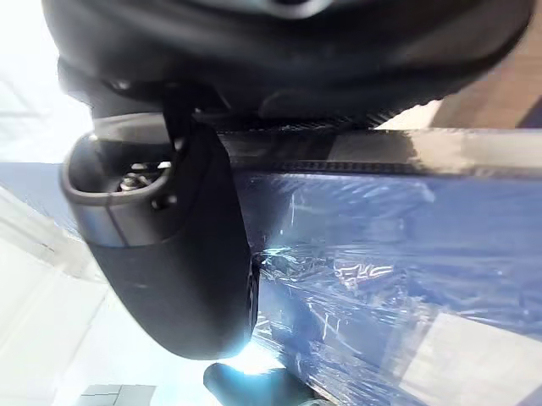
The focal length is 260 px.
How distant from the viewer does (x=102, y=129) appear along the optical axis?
0.168 ft

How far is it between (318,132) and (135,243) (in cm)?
5.4

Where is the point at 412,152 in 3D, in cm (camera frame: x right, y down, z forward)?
(3.2, -1.3, 6.0)

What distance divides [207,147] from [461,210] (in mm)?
58

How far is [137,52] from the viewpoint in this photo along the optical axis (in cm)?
4.3

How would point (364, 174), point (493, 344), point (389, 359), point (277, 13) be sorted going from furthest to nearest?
1. point (389, 359)
2. point (493, 344)
3. point (364, 174)
4. point (277, 13)

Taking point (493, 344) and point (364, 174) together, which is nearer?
point (364, 174)

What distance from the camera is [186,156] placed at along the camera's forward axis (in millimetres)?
51

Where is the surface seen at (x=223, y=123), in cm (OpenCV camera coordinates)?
(-1.5, -2.4, 7.2)

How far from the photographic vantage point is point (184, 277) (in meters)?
0.06

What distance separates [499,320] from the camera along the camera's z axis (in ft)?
0.24

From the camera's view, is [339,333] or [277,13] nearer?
[277,13]

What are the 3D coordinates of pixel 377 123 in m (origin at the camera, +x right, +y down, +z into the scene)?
(0.027, -0.022, 0.068)

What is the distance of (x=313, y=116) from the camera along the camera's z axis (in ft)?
0.20

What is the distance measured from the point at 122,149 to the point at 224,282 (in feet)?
0.13

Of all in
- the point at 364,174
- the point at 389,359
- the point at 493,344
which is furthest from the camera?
the point at 389,359

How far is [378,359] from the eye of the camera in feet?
0.37

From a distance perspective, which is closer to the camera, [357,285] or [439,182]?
[439,182]

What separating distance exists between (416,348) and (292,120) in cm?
9.6

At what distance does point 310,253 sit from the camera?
0.08 metres

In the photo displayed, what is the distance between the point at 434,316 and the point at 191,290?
0.08m

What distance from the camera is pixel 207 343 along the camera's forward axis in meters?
0.07

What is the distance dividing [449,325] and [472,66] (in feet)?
0.25
